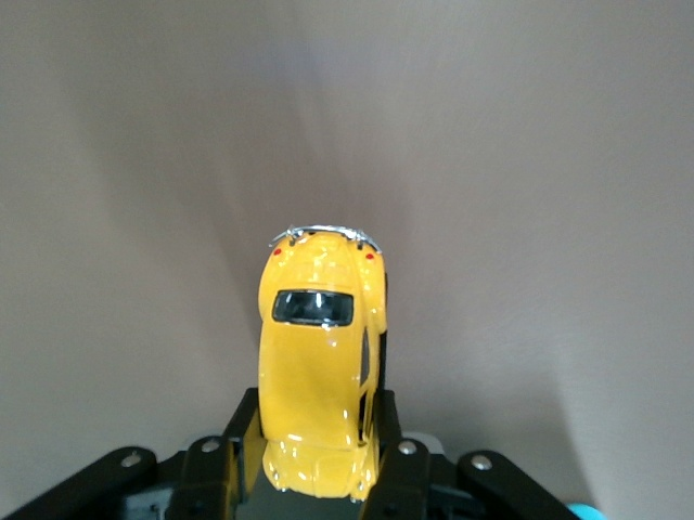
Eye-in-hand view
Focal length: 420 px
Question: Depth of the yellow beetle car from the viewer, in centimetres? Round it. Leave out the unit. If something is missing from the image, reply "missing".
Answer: 13

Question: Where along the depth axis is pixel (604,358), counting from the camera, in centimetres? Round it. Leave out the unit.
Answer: 20

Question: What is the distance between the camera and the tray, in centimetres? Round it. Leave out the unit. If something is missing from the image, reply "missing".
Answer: missing

